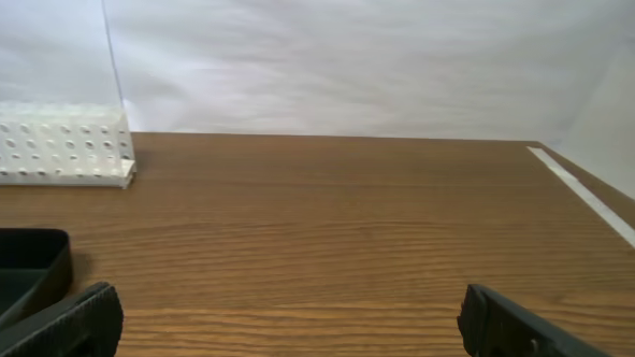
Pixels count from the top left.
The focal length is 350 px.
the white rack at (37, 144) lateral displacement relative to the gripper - Left by 32.2 centimetres
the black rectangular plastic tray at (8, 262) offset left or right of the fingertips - Left by 27.1 centimetres
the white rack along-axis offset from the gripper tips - 29.2 centimetres
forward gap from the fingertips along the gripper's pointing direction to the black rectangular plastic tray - 14.8 centimetres
